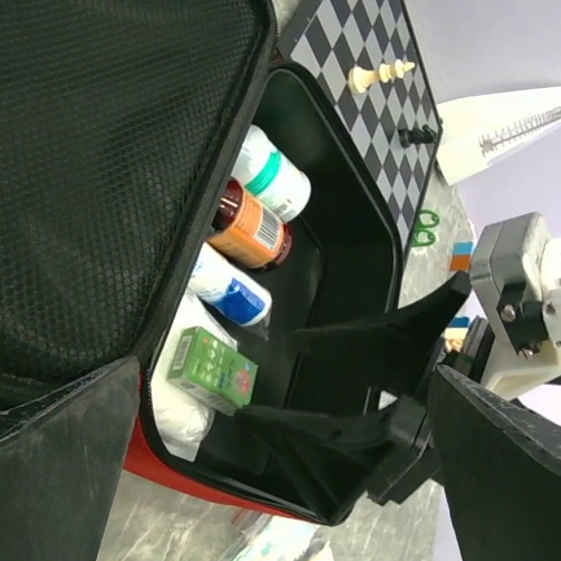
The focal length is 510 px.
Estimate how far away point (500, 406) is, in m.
0.107
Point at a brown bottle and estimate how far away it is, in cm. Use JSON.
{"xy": [250, 233], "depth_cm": 33.0}
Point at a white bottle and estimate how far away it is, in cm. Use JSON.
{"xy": [266, 171], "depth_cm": 34.4}
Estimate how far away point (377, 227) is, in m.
0.440
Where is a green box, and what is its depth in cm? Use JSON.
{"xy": [217, 375], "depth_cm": 31.1}
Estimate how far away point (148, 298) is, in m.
0.205
